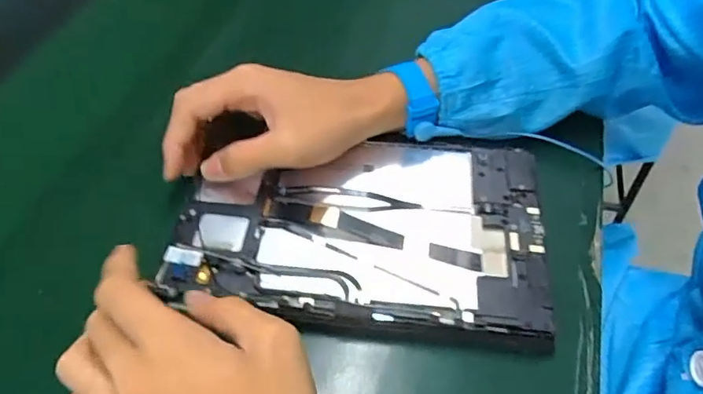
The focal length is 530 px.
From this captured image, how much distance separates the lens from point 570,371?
0.310m

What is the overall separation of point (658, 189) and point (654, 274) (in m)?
1.078

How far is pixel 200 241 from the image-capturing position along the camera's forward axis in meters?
0.348

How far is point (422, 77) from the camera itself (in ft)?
1.281

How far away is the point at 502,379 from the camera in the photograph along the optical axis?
0.312 meters

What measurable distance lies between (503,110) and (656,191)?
1.210m

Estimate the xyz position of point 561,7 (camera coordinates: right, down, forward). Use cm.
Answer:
(16.4, -14.8, 41.6)

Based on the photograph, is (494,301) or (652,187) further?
(652,187)

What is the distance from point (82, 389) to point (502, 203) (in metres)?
0.272

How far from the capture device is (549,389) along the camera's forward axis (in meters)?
0.304

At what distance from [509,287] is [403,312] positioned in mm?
69

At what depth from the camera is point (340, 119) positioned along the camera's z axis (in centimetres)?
37.0

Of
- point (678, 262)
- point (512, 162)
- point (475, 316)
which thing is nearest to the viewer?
point (475, 316)

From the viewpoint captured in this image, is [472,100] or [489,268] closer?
[489,268]

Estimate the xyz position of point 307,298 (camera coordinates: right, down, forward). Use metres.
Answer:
(-0.027, 0.061, 0.319)

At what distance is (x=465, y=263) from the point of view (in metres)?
0.339

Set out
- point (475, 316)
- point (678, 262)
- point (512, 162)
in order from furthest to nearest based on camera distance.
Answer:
point (678, 262) → point (512, 162) → point (475, 316)

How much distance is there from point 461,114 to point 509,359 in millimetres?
182

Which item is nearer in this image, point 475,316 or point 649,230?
point 475,316

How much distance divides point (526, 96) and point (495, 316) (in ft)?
0.579

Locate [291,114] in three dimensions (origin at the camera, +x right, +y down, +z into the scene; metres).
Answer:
(-0.041, -0.055, 0.360)

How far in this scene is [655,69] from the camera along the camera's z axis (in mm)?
396

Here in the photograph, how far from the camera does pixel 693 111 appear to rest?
1.376 feet
